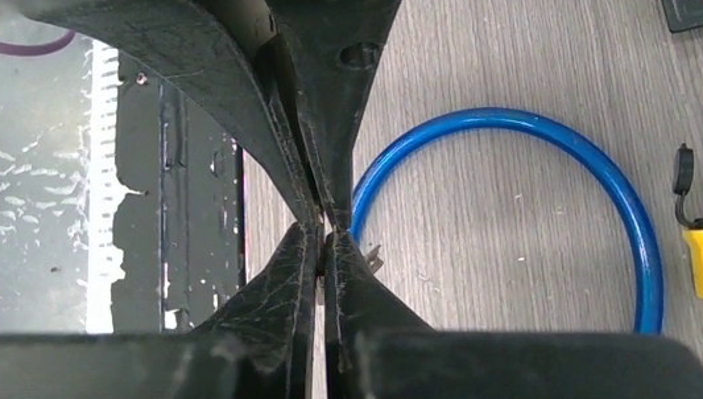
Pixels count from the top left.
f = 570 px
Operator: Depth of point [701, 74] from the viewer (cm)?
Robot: Roughly 29.8 cm
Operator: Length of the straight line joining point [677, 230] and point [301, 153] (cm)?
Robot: Roughly 24.0 cm
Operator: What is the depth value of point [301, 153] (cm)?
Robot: Roughly 13.6 cm
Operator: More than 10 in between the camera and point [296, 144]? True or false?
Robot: False
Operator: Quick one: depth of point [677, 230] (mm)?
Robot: Roughly 295 mm
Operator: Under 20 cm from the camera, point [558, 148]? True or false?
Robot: False
